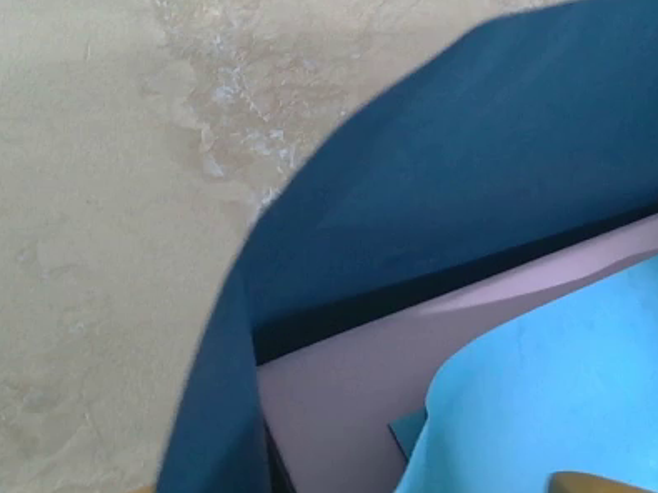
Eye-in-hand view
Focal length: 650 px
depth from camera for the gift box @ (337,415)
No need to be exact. About 0.12 metres from the camera.
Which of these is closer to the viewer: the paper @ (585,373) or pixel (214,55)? The paper @ (585,373), it seems.
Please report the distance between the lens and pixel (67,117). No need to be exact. 0.29 metres.
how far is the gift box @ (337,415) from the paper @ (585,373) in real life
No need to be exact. Close to 0.05 metres.
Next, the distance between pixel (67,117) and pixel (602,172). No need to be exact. It comes to 0.23 metres.
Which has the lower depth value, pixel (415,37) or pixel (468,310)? Pixel (468,310) is closer.
